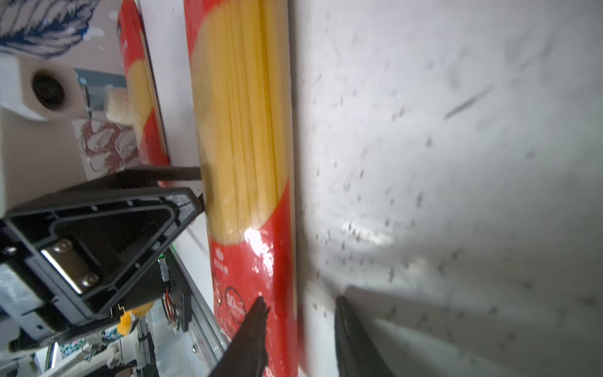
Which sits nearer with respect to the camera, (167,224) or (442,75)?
(442,75)

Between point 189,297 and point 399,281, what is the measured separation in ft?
1.002

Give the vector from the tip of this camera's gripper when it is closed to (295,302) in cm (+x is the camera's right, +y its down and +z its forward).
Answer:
(-0.2, 0.7, 1.7)

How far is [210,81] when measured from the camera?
0.111 m

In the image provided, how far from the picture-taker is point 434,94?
0.063 m

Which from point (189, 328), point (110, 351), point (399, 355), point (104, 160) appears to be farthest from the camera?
point (110, 351)

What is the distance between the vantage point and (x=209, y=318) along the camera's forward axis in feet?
0.799

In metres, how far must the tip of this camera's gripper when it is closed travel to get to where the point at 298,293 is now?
0.027

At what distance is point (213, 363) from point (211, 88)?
28.1cm

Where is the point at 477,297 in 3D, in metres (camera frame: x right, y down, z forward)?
(0.051, 0.030, 0.060)

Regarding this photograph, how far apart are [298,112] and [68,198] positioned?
123 millimetres

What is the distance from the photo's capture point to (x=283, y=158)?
0.321ft

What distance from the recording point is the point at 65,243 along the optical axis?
110 mm

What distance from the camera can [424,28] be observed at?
0.205 feet

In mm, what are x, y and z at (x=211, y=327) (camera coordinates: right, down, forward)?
(-100, 151, 239)

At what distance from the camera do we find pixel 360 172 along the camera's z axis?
0.083 m

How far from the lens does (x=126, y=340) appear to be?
992 mm

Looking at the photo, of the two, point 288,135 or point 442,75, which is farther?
point 288,135

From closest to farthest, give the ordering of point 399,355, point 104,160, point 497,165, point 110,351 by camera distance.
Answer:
point 497,165, point 399,355, point 104,160, point 110,351

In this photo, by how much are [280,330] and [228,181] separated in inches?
2.95

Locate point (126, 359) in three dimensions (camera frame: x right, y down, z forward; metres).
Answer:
(-0.804, 0.751, 0.972)

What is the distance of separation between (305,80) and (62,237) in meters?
0.142

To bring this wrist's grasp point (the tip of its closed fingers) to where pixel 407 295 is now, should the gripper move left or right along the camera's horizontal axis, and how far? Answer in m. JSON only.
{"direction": "right", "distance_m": 0.039}

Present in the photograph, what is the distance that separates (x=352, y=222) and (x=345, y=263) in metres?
0.018

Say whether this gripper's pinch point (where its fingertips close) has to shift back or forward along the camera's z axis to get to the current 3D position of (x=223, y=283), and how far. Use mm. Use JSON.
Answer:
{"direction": "forward", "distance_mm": 39}

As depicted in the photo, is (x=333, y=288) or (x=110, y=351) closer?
(x=333, y=288)

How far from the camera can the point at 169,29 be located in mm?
240
